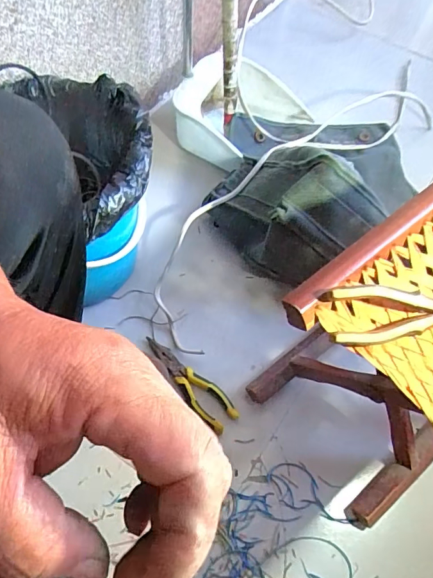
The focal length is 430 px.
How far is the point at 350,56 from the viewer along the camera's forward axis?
42.74 inches

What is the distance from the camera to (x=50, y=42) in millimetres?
691

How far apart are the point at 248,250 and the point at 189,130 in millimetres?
303

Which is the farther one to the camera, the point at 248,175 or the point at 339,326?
the point at 248,175

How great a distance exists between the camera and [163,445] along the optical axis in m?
0.12

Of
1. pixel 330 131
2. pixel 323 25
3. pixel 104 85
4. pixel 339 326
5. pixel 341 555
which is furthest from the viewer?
pixel 323 25

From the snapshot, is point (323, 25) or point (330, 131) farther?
point (323, 25)

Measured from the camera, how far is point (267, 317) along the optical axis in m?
0.73

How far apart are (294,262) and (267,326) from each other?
116mm

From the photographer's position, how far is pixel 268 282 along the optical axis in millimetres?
754

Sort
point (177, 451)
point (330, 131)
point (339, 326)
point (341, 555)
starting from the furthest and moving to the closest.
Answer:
point (330, 131) → point (341, 555) → point (339, 326) → point (177, 451)

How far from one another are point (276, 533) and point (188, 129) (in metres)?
0.73

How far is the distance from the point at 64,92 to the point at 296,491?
677 mm

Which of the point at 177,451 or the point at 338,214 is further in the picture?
the point at 338,214

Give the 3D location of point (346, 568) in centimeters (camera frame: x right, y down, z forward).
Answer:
(17.1, 37.0, 55.1)

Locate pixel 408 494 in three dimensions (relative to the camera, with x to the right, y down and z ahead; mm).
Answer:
(268, 288, 595)

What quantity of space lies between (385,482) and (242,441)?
20.2 cm

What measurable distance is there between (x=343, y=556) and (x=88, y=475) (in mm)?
366

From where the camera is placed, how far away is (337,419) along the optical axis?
65.7 centimetres

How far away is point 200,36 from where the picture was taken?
1.03 meters

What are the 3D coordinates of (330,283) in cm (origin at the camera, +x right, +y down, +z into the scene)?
(11.1, -0.4, 42.9)

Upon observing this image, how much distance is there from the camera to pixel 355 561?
1.822 feet

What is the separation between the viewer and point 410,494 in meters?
0.59
